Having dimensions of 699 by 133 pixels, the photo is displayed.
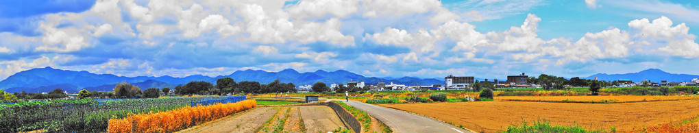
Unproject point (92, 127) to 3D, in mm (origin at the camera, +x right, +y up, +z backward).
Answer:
(-13146, -3142, -21234)

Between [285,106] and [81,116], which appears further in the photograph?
[285,106]

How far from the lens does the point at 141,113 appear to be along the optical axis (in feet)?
82.3

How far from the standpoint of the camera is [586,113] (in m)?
32.1

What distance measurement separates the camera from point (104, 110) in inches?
968

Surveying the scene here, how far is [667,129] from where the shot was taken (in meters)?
16.3

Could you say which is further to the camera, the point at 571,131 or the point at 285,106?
the point at 285,106

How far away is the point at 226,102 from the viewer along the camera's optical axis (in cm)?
4438

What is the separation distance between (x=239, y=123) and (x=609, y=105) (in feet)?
118

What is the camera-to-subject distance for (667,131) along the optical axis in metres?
15.7

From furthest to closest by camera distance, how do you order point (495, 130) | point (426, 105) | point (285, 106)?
point (285, 106) → point (426, 105) → point (495, 130)

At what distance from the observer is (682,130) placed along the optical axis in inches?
601

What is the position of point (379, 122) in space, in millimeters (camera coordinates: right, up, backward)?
(1718, -3219, -23891)

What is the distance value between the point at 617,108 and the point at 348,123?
24910 millimetres

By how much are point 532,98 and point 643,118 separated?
133 ft

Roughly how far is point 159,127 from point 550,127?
1906cm

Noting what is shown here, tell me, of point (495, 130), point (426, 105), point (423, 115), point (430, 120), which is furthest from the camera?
point (426, 105)

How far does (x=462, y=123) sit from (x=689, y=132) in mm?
11016

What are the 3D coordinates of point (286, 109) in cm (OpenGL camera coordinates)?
(-807, -545, -5275)

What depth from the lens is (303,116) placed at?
38062 millimetres

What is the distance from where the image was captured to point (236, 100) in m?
52.7

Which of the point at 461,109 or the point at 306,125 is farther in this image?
the point at 461,109

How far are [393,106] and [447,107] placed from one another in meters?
7.21
